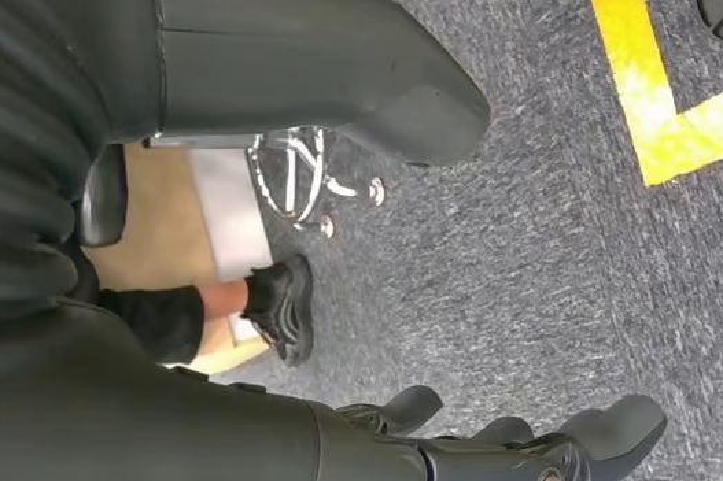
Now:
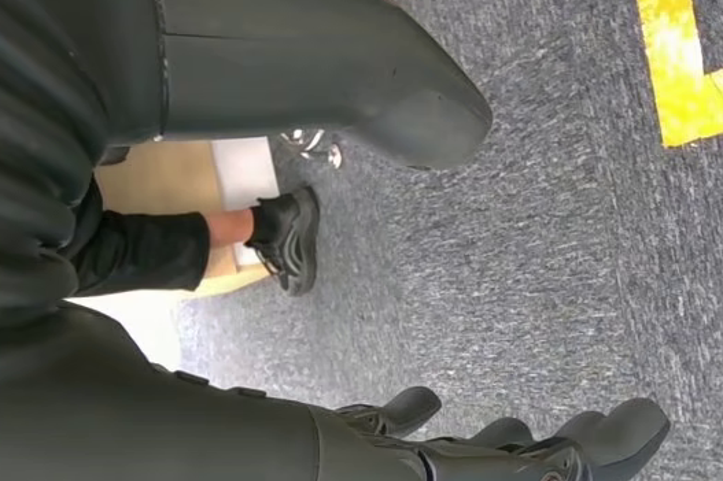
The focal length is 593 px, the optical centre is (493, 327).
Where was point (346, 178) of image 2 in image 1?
[339, 247]
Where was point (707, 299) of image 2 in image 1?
[704, 330]
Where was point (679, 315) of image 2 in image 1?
[678, 349]
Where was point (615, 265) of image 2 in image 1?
[609, 305]
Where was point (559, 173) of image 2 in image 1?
[546, 221]
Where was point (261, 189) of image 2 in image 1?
[254, 260]
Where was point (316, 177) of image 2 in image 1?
[309, 248]
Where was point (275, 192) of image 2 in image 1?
[268, 262]
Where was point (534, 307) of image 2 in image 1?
[533, 355]
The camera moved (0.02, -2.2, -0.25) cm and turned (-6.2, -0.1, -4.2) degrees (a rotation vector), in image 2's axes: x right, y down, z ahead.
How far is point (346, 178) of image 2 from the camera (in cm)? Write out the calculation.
In image 1: (339, 247)
Lens distortion: small
Without the rotation = (339, 247) rotated by (6.2, 0.1, 4.2) degrees = (346, 169)
Shift in y = 169 - 178 = -9 px, too small to triangulate
Estimated depth: about 137.9 cm
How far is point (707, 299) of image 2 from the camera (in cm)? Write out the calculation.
In image 1: (704, 330)
Lens distortion: small
Without the rotation = (704, 330) rotated by (6.2, 0.1, 4.2) degrees = (708, 281)
Shift in y = 281 - 299 = -18 px
Pixels from centre = 281 - 327 = -46 px
Depth = (focal length * move down - pixels from centre * move ahead) / shift = (593 * (-2.2) - (-46) * (-0.25)) / (-18) = (-1304.6 - 11.5) / (-18) = -1316.1 / (-18) = 73.1 cm
